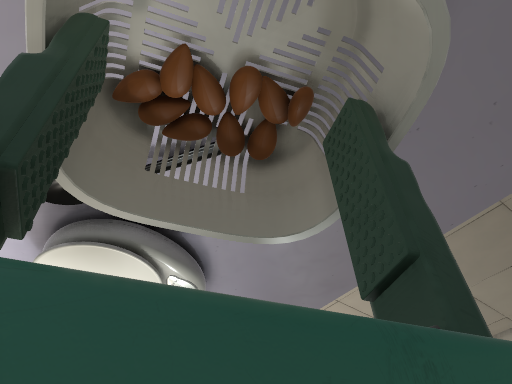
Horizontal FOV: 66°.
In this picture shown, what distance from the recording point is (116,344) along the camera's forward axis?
42 mm

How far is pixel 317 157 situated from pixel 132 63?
0.086 m

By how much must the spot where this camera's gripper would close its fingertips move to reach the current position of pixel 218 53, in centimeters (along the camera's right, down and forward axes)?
(-0.5, -1.6, 1.4)

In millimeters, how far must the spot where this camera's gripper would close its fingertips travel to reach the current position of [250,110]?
33

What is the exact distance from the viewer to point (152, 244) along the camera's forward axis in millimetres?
332

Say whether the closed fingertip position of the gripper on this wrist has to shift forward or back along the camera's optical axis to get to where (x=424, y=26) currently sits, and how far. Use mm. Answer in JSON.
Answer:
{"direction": "back", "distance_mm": 31}

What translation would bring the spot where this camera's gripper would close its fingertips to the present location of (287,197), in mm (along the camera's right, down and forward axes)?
(24, 41, 37)

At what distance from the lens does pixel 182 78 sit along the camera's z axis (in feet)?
0.501

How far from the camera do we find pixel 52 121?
0.085 meters

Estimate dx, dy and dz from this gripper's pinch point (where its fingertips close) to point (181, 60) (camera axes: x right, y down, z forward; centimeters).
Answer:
(-1.9, -1.1, 0.8)

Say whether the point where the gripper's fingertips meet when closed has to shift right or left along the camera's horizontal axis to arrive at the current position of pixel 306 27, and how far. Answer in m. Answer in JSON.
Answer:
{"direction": "right", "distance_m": 0.028}

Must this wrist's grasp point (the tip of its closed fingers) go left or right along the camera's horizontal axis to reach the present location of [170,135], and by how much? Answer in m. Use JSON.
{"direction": "left", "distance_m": 0.028}

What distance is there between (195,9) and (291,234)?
0.309ft

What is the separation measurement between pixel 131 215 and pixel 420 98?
0.111 meters

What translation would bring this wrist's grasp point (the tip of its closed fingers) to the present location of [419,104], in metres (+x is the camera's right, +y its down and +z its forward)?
(0.061, 0.011, -0.017)

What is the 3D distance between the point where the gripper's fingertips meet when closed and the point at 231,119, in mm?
29

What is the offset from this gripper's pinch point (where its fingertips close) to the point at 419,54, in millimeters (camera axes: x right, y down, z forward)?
(58, -3, -23)

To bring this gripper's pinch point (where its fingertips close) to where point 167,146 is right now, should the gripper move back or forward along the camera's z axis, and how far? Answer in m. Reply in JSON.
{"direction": "forward", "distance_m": 0.038}

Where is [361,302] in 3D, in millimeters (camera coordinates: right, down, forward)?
(495, 519, 1855)

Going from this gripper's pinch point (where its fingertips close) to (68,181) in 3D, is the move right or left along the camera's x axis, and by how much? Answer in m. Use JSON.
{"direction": "left", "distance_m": 0.058}
